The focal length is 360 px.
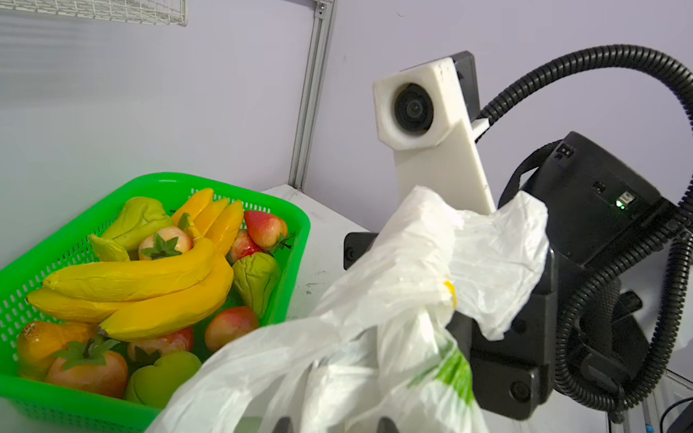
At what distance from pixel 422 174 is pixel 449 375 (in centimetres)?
9.7

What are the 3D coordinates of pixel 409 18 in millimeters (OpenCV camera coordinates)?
(117, -343, 688)

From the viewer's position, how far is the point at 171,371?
312mm

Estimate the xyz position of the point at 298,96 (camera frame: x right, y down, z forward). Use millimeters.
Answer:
(-110, -251, 821)

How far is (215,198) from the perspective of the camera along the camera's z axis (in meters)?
0.56

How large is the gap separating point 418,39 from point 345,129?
0.23 meters

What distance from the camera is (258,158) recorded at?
2.577 ft

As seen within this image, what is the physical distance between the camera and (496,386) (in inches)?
5.79

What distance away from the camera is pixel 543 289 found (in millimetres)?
151

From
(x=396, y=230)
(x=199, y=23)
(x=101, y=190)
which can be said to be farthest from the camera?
(x=199, y=23)

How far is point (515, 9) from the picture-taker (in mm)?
600

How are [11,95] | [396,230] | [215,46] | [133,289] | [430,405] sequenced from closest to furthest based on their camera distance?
[430,405]
[396,230]
[133,289]
[11,95]
[215,46]

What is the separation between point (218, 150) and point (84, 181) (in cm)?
23.5

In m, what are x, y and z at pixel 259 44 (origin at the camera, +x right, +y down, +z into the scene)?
(-0.160, -0.292, 0.669)

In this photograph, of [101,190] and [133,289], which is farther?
[101,190]

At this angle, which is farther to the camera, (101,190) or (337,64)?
(337,64)

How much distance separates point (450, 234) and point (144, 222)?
0.43 meters

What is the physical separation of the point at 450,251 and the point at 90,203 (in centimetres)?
56.5

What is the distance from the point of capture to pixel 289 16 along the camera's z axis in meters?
0.70

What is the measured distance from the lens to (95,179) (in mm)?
509

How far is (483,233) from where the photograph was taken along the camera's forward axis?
141 mm

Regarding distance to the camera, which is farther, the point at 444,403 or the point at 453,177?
the point at 453,177

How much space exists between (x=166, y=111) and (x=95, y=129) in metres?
0.11
